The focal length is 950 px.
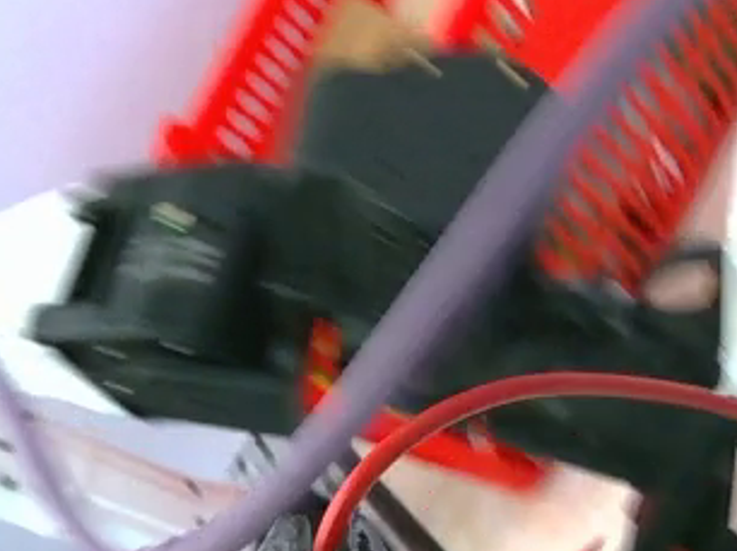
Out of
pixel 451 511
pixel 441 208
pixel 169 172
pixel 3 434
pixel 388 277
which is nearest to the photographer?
pixel 441 208

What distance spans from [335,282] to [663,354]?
94 millimetres

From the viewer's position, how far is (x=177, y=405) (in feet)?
0.967

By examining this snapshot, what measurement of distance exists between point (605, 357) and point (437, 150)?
85 mm

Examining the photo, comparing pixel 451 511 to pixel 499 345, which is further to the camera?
pixel 451 511

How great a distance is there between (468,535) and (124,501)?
24.6 cm

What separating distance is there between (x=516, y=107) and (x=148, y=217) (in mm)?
121

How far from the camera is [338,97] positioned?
230mm

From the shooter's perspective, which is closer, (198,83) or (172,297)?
(172,297)

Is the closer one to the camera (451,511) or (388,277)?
(388,277)

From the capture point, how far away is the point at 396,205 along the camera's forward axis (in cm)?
21.6

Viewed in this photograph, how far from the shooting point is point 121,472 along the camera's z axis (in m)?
0.499

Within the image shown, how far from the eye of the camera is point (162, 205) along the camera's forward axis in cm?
28.9

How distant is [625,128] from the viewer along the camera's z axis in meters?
0.581

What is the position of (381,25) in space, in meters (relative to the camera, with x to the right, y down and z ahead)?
(0.009, -0.182, 0.723)

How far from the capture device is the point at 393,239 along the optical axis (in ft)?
0.742

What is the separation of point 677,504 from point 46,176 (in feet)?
2.036

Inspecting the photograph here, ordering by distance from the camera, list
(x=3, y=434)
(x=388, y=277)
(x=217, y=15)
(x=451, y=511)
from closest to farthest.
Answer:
1. (x=388, y=277)
2. (x=3, y=434)
3. (x=451, y=511)
4. (x=217, y=15)

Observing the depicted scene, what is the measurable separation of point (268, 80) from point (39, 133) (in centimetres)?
18.4

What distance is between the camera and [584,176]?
57.3cm

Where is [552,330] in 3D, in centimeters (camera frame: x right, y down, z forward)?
(5.2, 1.6, 27.0)

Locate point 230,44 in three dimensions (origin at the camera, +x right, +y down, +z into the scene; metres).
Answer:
(-0.104, -0.171, 0.734)

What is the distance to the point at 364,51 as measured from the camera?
727 millimetres
